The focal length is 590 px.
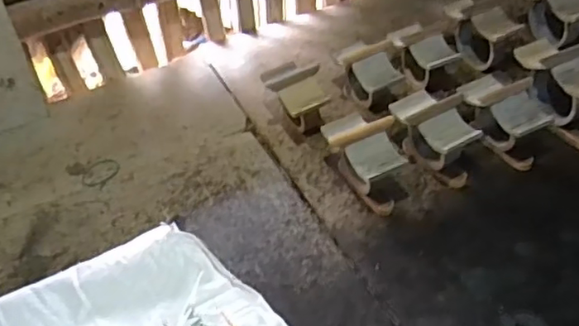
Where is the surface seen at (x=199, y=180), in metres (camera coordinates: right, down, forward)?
(-0.112, 0.023, 0.750)

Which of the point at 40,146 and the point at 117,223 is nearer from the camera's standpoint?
the point at 117,223

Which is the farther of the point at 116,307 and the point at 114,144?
the point at 114,144

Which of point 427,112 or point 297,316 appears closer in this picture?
point 297,316

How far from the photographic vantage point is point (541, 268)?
0.583 metres

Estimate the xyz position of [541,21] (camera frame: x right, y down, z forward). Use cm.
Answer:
(38.7, -21.6, 88.7)

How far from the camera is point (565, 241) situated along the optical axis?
607 mm

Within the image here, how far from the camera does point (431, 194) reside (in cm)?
68.0

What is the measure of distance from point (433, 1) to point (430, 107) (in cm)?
43.8

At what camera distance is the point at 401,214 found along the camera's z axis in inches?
26.09

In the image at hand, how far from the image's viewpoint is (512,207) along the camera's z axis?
65.1 cm

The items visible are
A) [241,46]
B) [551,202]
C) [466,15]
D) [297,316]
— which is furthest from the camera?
[241,46]

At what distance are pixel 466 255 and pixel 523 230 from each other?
0.249 feet

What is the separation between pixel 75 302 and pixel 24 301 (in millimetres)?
52

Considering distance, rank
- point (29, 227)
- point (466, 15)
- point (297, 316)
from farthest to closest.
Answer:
point (466, 15), point (29, 227), point (297, 316)

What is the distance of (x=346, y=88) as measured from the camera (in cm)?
85.7

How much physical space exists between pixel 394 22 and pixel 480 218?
1.495ft

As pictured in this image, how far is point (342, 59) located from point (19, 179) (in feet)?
1.502

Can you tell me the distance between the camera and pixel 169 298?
0.594 metres

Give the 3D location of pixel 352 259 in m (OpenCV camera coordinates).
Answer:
(0.068, 0.102, 0.617)

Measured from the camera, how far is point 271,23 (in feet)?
3.429

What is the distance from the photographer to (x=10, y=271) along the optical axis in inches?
26.60

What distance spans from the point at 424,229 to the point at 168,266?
0.278 metres
